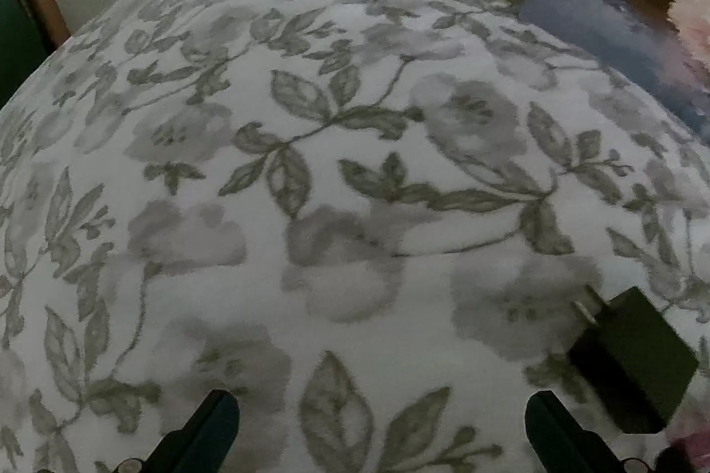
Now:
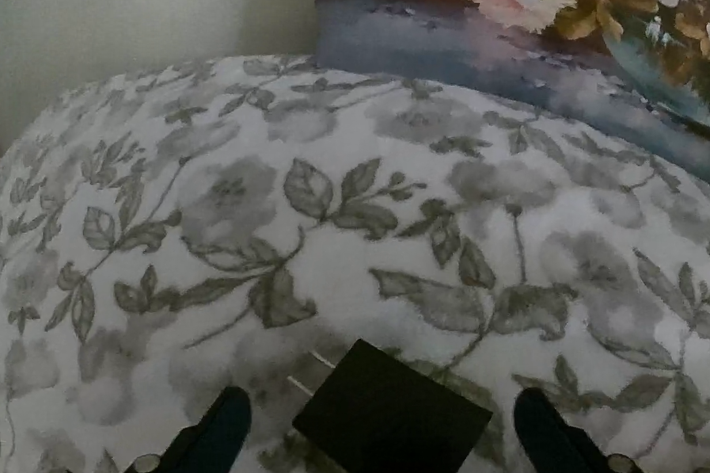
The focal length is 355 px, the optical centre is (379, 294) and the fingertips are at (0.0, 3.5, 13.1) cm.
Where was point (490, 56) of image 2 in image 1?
[672, 74]
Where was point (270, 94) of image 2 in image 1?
[482, 26]
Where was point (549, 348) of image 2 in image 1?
[699, 328]
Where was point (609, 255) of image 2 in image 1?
out of view
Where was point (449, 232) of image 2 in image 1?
[653, 217]
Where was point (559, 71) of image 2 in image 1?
out of view
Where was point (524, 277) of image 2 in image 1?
[692, 270]
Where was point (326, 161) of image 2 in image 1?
[558, 115]
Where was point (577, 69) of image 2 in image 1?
out of view
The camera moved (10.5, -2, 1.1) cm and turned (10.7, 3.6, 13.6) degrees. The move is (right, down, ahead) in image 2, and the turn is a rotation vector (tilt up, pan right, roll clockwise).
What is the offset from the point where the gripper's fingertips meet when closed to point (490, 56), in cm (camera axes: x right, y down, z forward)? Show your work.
Match in image 1: (672, 74)
Lens distortion: too large to triangulate
Depth by eye ≈ 21.5 cm
Right of the camera ≈ 8.4 cm
Down from the camera ≈ -18.1 cm
From the fingertips = (right, down, depth) − fingertips = (8.4, -18.1, 21.5) − (0.0, 3.5, 13.1) = (8.4, -21.6, 8.4) cm
Between the fingers? no
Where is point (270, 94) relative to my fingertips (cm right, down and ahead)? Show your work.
Match in image 1: (482, 26)
Lens distortion: too large to triangulate
Depth by eye ≈ 23.7 cm
Right of the camera ≈ -8.6 cm
Down from the camera ≈ -15.8 cm
From the fingertips = (right, down, depth) − fingertips = (-8.6, -15.8, 23.7) − (0.0, 3.5, 13.1) = (-8.6, -19.3, 10.6) cm
Between the fingers? no
